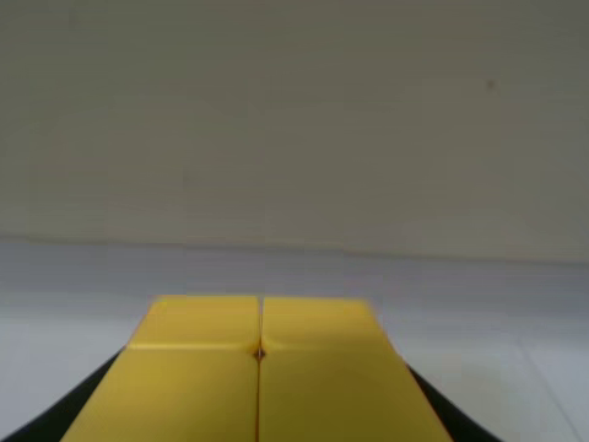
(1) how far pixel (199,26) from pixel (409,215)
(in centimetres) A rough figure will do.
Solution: 15 cm
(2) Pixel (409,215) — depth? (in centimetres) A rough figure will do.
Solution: 24 cm
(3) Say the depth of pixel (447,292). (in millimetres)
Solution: 237 mm
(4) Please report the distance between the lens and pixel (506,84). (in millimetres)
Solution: 214 mm
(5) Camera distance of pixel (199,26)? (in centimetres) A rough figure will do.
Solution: 18 cm
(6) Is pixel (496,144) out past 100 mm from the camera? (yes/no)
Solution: Yes
